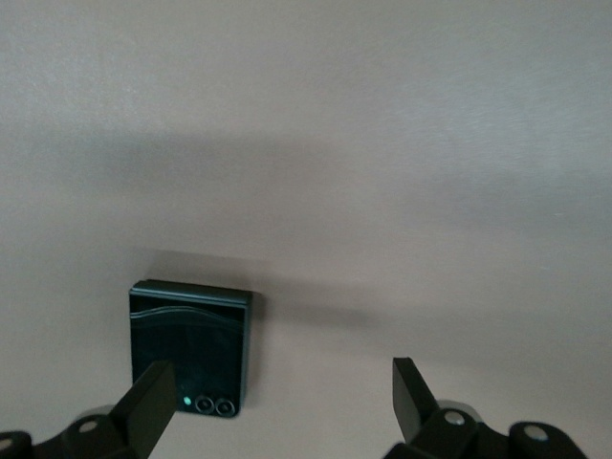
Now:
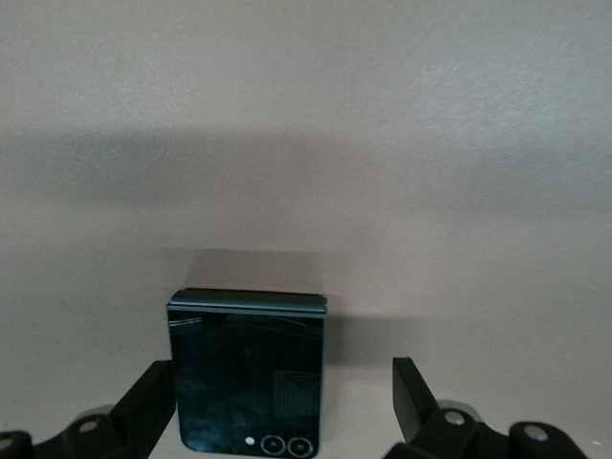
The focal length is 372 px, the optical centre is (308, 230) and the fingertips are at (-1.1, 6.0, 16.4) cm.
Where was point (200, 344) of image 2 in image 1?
[153, 323]
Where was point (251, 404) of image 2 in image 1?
[189, 372]
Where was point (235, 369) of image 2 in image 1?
[178, 343]
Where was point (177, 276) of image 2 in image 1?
[140, 269]
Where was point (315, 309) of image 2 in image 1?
[237, 300]
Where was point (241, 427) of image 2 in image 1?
[181, 390]
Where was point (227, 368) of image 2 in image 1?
[172, 342]
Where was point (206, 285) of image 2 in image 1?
[163, 277]
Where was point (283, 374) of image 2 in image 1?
[213, 349]
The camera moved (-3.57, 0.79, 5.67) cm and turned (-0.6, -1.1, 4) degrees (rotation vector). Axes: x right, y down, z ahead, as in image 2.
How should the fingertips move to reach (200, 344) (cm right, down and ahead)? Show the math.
Same point in image 1: (153, 323)
Lens distortion: small
With the camera's turn undone = (153, 323) rotated by (0.6, 1.1, -4) degrees = (168, 328)
Parallax in x = 168 - 200 = -32 px
Pixels from centre = 168 - 308 = -140 px
Depth = (focal length · move right - pixels from centre · move ahead) / parallax = (372 · (-3.57) - (-140) · 5.67) / (-32) = (-1328.04 - (-793.8)) / (-32) = -534.24 / (-32) = 16.7 cm
Right of the camera = (x - centre x) · depth / focal length = (200 - 308) · 16.7 / 372 = -4.8 cm
Down from the camera = (y - centre y) · depth / focal length = (344 - 230) · 16.7 / 372 = 5.1 cm
Offset = (right, down, depth) - fingertips = (-4.8, 5.1, 16.7) - (-1.1, 6.0, 16.4) = (-3.7, -0.9, 0.3) cm
If I closed now, would that point be between the fingertips? maybe
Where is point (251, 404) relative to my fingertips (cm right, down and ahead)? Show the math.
Same point in image 1: (189, 372)
Lens distortion: small
With the camera's turn undone = (189, 372) rotated by (0.6, 1.1, -4) degrees = (207, 374)
Parallax in x = 207 - 251 = -44 px
Pixels from centre = 207 - 308 = -101 px
Depth = (focal length · move right - pixels from centre · move ahead) / parallax = (372 · (-3.57) - (-101) · 5.67) / (-44) = (-1328.04 - (-572.67)) / (-44) = -755.37 / (-44) = 17.2 cm
Right of the camera = (x - centre x) · depth / focal length = (251 - 308) · 17.2 / 372 = -2.6 cm
Down from the camera = (y - centre y) · depth / focal length = (404 - 230) · 17.2 / 372 = 8.0 cm
Offset = (right, down, depth) - fingertips = (-2.6, 8.0, 17.2) - (-1.1, 6.0, 16.4) = (-1.5, 2.0, 0.8) cm
If I closed now, would that point be between the fingertips? no
